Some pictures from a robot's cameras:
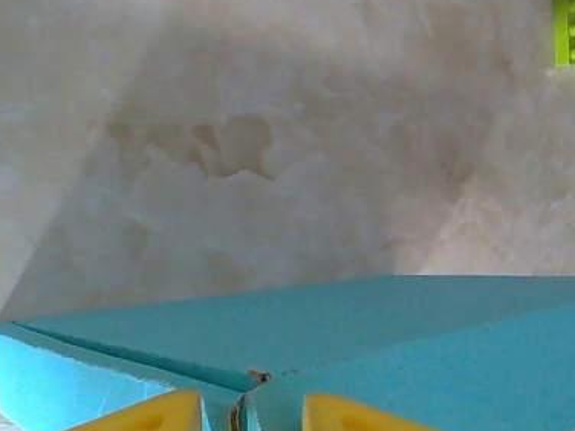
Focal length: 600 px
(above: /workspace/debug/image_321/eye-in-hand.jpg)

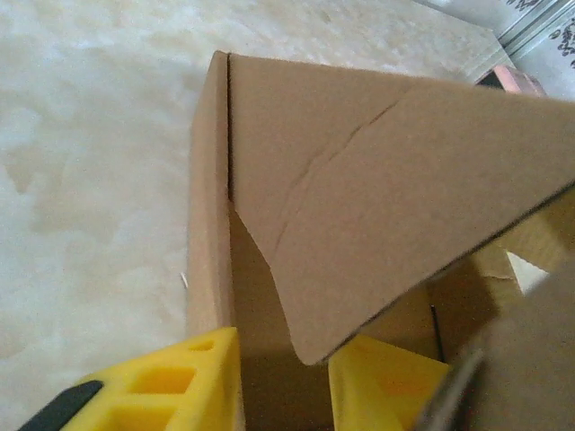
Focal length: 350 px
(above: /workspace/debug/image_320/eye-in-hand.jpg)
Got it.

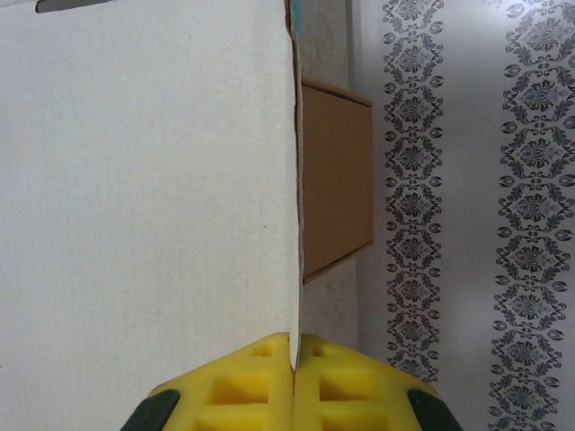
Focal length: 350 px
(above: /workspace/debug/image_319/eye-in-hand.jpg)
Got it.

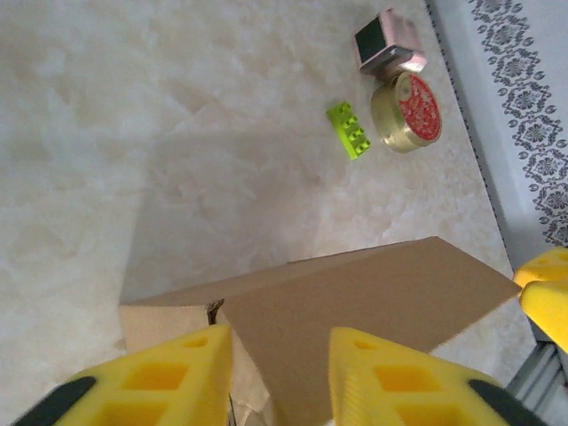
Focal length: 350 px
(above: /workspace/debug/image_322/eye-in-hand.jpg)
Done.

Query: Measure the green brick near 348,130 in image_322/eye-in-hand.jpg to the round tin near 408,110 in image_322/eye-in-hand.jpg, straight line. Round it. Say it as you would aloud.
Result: nine centimetres
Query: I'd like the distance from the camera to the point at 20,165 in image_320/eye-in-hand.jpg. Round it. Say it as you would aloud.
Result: fourteen centimetres
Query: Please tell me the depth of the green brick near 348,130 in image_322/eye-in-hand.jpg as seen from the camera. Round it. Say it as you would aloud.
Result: forty centimetres
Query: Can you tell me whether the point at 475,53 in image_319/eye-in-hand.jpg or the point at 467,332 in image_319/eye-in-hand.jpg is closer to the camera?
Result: the point at 475,53 in image_319/eye-in-hand.jpg
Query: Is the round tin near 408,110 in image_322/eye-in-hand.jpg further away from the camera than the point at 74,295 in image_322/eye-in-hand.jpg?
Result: yes
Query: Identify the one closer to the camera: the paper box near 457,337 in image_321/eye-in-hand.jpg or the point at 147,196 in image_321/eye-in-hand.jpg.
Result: the paper box near 457,337 in image_321/eye-in-hand.jpg
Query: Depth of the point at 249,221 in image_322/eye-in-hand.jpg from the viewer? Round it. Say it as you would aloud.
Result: thirty-one centimetres
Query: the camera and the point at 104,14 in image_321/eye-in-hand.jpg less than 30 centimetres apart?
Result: yes
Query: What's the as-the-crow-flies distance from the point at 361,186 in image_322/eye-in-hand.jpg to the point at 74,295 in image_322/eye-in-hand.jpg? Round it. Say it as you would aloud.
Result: thirty-one centimetres
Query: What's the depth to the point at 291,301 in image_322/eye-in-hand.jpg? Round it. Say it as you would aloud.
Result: thirteen centimetres
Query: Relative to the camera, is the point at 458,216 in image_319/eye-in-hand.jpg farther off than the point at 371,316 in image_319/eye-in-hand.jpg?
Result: no
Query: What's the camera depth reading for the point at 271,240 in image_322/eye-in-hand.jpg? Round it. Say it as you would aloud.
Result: thirty-two centimetres
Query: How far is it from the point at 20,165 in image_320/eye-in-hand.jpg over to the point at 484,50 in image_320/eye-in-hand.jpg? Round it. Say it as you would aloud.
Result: fifty-five centimetres
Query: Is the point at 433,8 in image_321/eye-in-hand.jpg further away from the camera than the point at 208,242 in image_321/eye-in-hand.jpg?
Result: yes
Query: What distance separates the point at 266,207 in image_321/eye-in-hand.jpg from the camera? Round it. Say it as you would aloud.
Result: twenty-six centimetres
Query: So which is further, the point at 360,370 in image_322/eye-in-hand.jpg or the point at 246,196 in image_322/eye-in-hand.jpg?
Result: the point at 246,196 in image_322/eye-in-hand.jpg
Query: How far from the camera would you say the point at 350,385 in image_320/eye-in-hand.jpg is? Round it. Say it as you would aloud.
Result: seven centimetres
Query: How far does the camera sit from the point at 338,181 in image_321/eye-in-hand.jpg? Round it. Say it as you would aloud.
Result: twenty-nine centimetres
